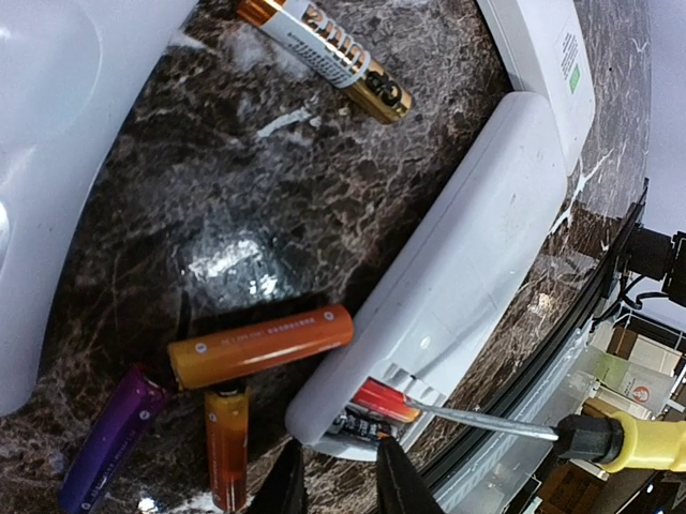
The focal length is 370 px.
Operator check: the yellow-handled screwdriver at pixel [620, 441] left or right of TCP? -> Right, judging by the image.
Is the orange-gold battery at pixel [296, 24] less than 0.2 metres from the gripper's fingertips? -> yes
